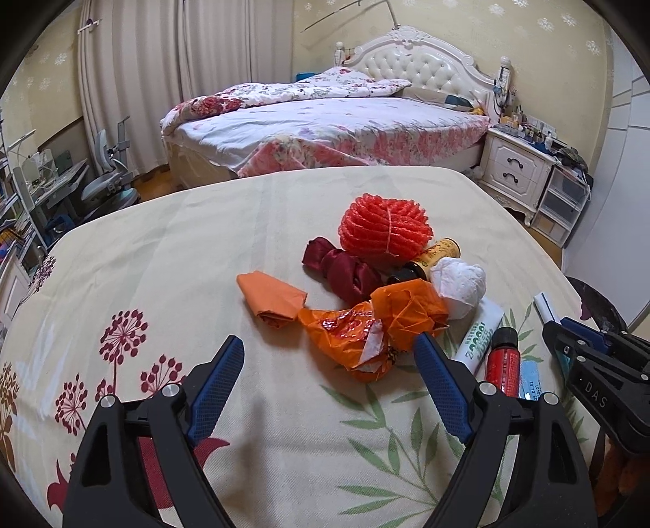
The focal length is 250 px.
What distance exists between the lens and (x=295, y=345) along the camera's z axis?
151mm

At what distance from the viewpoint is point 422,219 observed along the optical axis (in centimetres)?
19.3

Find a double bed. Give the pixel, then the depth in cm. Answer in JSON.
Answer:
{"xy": [325, 130], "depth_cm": 56.7}

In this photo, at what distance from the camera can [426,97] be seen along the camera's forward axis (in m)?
1.45

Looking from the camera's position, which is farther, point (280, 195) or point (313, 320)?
point (280, 195)

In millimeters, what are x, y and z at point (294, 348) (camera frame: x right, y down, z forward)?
(-21, 47, 150)

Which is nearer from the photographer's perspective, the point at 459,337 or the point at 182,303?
the point at 459,337

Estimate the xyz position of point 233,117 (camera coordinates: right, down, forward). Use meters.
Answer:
(-0.394, -0.643, 0.830)

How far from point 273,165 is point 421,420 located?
468 millimetres

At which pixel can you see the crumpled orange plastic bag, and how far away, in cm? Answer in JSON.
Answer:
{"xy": [366, 325], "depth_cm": 12.3}

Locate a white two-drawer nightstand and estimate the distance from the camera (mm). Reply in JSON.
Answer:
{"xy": [516, 167], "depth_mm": 1230}

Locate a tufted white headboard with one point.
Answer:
[423,67]

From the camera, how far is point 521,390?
0.11 metres

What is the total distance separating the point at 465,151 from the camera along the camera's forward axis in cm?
119.1

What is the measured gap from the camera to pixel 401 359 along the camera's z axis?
0.470 feet

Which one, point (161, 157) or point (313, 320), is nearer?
point (313, 320)

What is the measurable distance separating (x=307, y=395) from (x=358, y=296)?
2.65 inches

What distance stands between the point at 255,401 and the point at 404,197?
26.4cm

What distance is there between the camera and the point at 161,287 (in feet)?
0.60

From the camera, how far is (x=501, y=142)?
121.9 centimetres

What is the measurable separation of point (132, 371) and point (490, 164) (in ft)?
6.50
